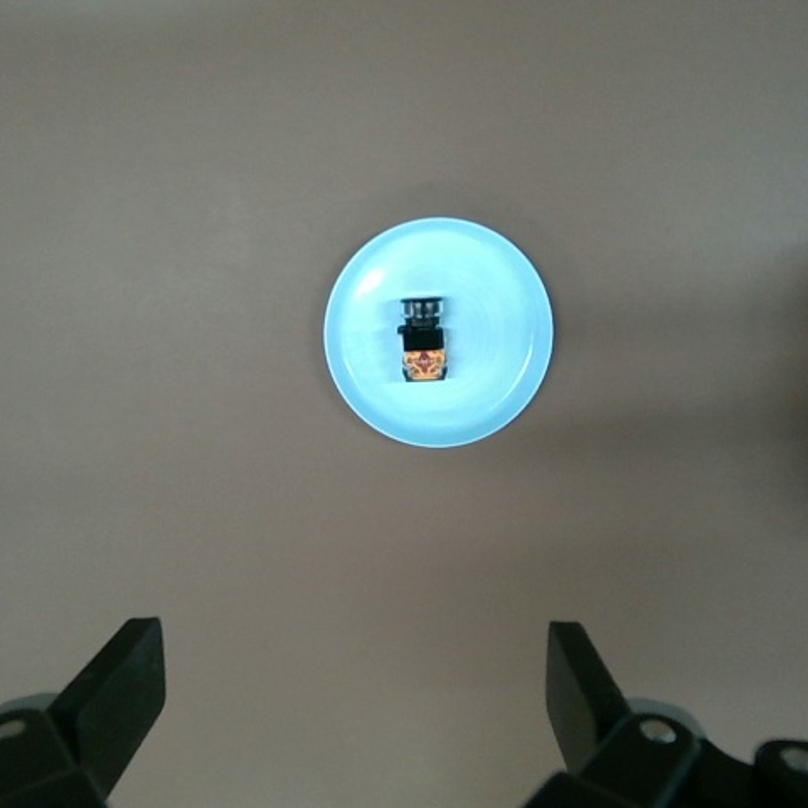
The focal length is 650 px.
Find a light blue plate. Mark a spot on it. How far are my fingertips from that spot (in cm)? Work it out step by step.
Where the fingertips would meet: at (354, 657), depth ≈ 16.4 cm
Light blue plate: at (460, 261), depth ≈ 53.0 cm
Ahead = object depth − fingertip depth = 53.0 − 16.4 = 36.6 cm
Right of the fingertips ≈ 6.3 cm
Down from the fingertips ≈ -18.4 cm
Distance = √(ahead² + right² + down²) = √(36.6² + 6.3² + (-18.4)²) = 41.4 cm
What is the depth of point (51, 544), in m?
0.598
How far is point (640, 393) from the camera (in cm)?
55.1
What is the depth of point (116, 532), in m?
0.594
